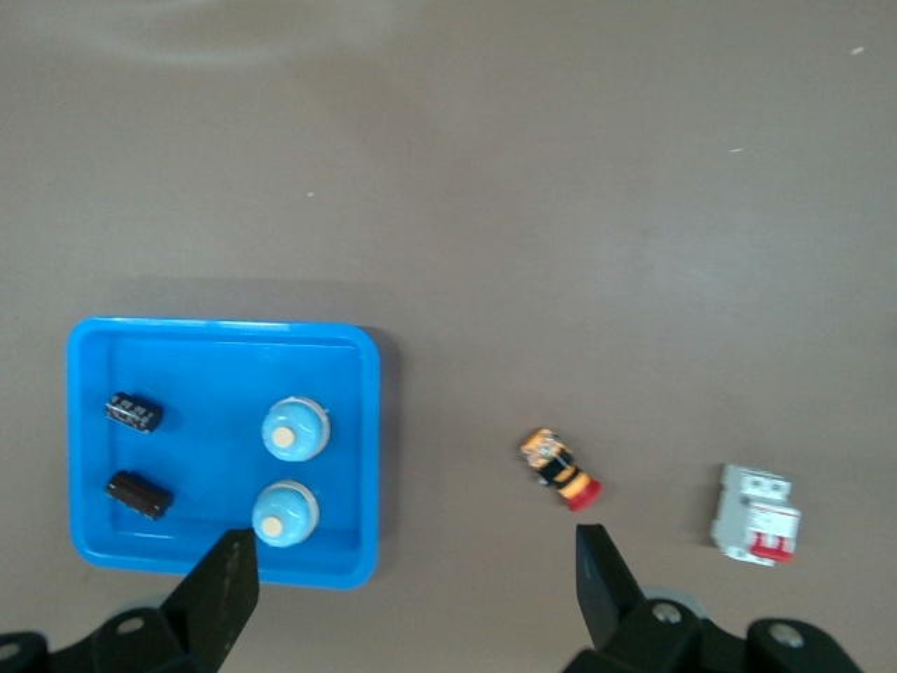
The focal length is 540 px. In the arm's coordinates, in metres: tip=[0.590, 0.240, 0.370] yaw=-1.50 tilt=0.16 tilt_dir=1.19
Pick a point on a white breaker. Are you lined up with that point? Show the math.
White breaker: pixel (754, 526)
Spot straight below the gripper: (493, 382)
Gap right in the picture ≈ 0.220 m
Gap up in the picture ≈ -0.112 m
Picture right, in the arm's axes = (cos(yaw), sin(yaw)) = (cos(-1.50), sin(-1.50)) = (0.071, -0.997)
Picture up, in the arm's axes = (-sin(yaw), cos(yaw)) = (0.997, 0.071)
Move = gap right * picture right + gap up * picture up = 0.220 * (0.071, -0.997) + (-0.112) * (0.997, 0.071) = (-0.096, -0.227) m
Target = tip + move = (0.590, 0.240) + (-0.096, -0.227) = (0.494, 0.013) m
Length of the move = sqrt((-0.096)^2 + (-0.227)^2) = 0.246 m
Lined up (within 0.02 m)? 0.246 >= 0.02, so no
